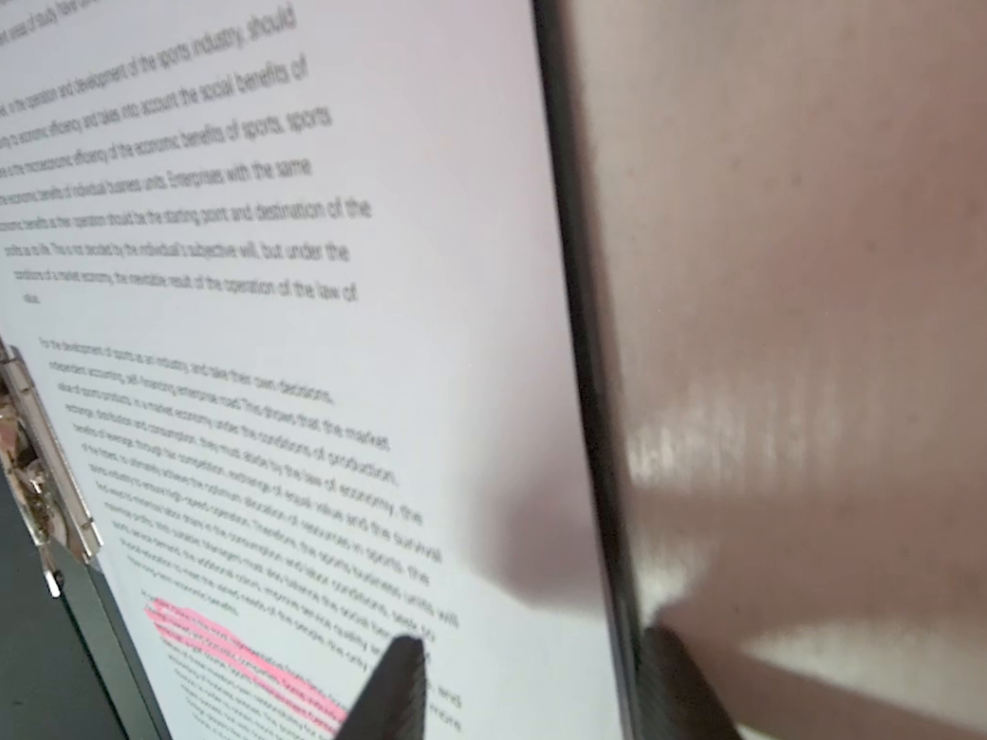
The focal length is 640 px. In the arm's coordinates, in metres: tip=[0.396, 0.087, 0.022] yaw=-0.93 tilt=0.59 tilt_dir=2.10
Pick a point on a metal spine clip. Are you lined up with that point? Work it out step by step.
Metal spine clip: pixel (37, 471)
Going straight down, the gripper lands at: (560, 613)
Error right in the picture: about -0.199 m
Error up in the picture: about -0.051 m (measured parallel to the ground, though from here the point appears above the landing spot)
Picture right, in the arm's axes = (cos(yaw), sin(yaw)) = (cos(-0.93), sin(-0.93)) = (0.598, -0.802)
Picture up, in the arm's axes = (-sin(yaw), cos(yaw)) = (0.802, 0.598)
Move = error right * picture right + error up * picture up = -0.199 * (0.598, -0.802) + (-0.051) * (0.802, 0.598) = (-0.160, 0.129) m
Target = tip + move = (0.396, 0.087) + (-0.160, 0.129) = (0.236, 0.216) m
Length of the move = sqrt((-0.160)^2 + 0.129^2) = 0.206 m
Lined up (within 0.02 m)? 0.206 >= 0.02, so no
